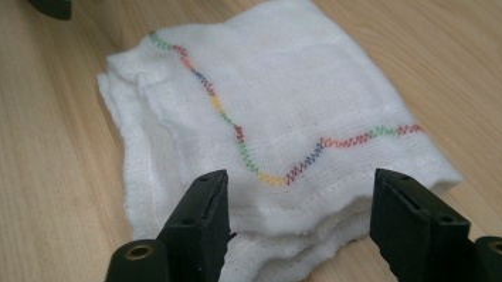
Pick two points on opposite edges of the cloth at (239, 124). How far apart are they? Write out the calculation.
Real size ≈ 14.5 cm
Edge pixels: (172, 27), (332, 256)
Apparent size = √((332 − 172)² + (256 − 27)²) = 279 px
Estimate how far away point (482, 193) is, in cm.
16.1
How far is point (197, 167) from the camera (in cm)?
12.0
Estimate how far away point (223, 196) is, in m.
0.089
